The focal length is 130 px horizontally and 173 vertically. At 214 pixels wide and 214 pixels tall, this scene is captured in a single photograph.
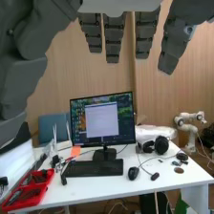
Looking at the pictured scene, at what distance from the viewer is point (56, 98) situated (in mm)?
2864

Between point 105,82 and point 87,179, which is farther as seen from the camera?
point 105,82

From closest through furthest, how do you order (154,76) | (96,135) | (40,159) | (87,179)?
(87,179)
(96,135)
(40,159)
(154,76)

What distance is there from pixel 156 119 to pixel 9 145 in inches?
94.83

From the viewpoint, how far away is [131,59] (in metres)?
2.82

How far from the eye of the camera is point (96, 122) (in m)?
1.12

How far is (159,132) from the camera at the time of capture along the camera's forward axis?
3.846ft

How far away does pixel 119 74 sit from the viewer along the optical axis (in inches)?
111.86

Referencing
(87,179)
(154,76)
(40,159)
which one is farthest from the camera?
(154,76)

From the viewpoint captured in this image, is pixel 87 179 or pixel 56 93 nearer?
pixel 87 179

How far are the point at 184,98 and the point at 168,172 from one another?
2306 millimetres

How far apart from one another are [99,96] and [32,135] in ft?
7.48

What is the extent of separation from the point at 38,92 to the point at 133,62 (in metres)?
2.09

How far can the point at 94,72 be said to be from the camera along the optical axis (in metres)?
2.83

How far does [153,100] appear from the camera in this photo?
2.64m

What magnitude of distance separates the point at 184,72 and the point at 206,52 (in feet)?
1.94

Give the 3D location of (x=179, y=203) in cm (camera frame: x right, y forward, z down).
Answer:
(66.6, 120.5, 67.5)

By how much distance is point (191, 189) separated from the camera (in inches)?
30.86

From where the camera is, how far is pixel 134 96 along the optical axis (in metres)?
2.76

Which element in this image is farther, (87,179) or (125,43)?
(125,43)

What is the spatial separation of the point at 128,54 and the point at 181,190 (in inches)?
92.39

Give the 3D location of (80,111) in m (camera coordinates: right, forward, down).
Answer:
(-0.240, 1.137, 0.031)

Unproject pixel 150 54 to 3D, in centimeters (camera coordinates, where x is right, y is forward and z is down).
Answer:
(83.0, 257.3, -78.2)
